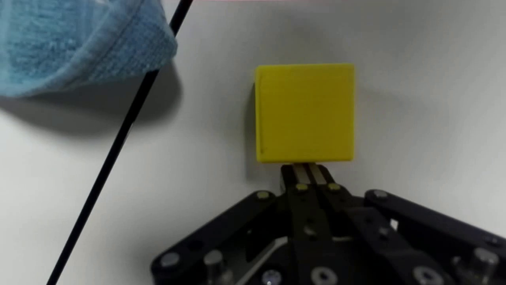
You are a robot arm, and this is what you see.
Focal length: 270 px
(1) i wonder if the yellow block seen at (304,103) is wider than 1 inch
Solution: Yes
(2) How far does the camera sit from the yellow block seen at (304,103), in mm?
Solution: About 143 millimeters
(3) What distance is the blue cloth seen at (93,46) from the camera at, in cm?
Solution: About 11.0 centimeters
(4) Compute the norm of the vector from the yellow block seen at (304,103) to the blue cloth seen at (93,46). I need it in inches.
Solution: About 3.9 inches
